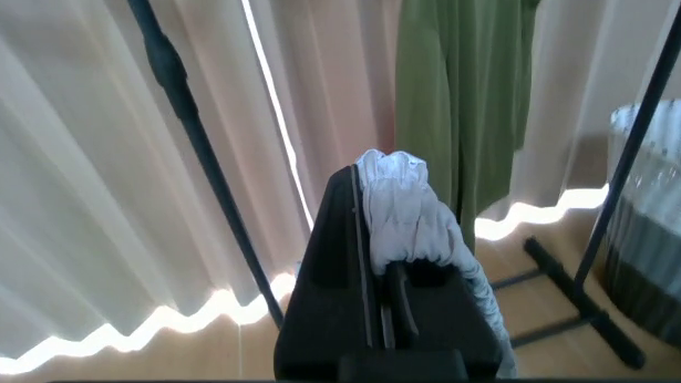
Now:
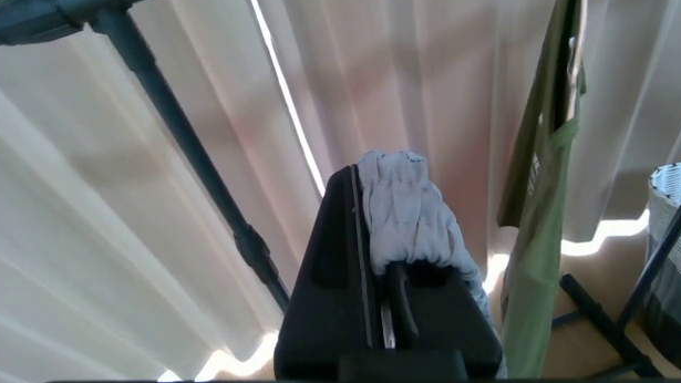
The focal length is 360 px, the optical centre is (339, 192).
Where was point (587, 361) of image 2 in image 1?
[546, 317]
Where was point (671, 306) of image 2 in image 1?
[627, 250]
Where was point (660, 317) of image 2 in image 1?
[617, 267]
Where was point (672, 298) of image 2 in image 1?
[629, 241]
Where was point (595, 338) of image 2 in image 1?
[555, 295]
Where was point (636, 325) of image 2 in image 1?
[595, 282]
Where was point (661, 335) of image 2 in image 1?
[618, 288]
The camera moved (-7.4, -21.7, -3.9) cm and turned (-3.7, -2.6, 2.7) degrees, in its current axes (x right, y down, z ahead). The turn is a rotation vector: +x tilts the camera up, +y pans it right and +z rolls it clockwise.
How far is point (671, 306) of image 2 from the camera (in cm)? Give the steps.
Match in image 1: (627, 250)
Lens distortion: small
Corrected for the turn = (627, 250) rotated by (3.7, 2.6, -2.7) degrees = (655, 214)
Shift in y = 214 - 306 = -92 px
Pixels from centre = 214 - 192 = 22 px
Depth = (focal length * move down - pixels from centre * move ahead) / shift = (360 * (-21.7) - 22 * (-3.9)) / (-92) = (-7812 - (-85.8)) / (-92) = -7726.2 / (-92) = 84.0 cm
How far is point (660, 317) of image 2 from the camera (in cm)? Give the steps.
Match in image 1: (617, 267)
Lens distortion: small
Corrected for the turn = (617, 267) rotated by (3.7, 2.6, -2.7) degrees = (644, 232)
Shift in y = 232 - 317 = -85 px
Pixels from centre = 232 - 192 = 40 px
Depth = (focal length * move down - pixels from centre * move ahead) / shift = (360 * (-21.7) - 40 * (-3.9)) / (-85) = (-7812 - (-156)) / (-85) = -7656 / (-85) = 90.1 cm
